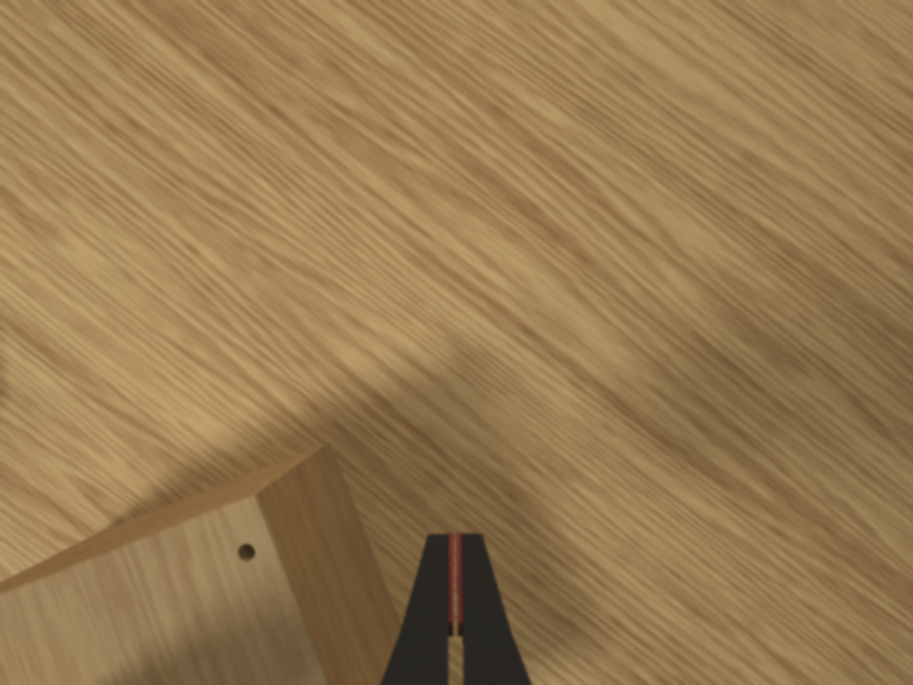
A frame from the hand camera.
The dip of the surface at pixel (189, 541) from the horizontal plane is 0°.
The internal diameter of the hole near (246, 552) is 4 millimeters.
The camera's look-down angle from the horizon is 89°.
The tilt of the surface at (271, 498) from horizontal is 90°.
